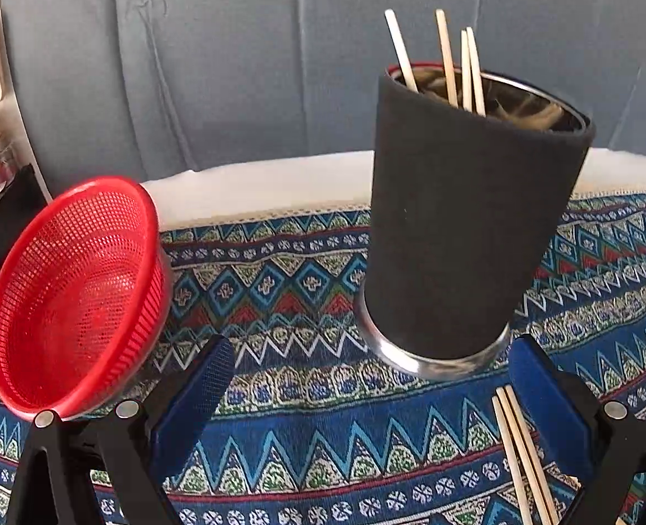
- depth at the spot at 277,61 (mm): 316
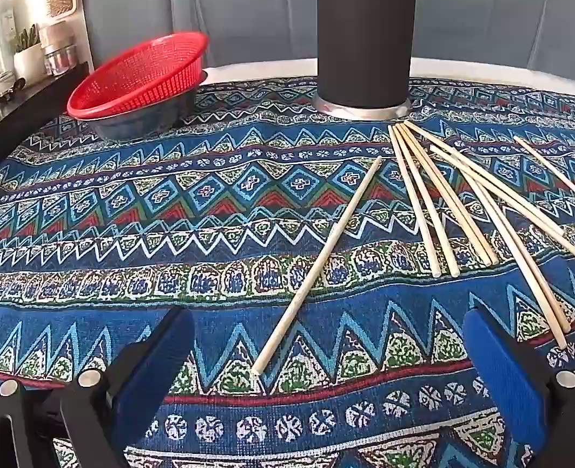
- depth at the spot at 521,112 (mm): 350
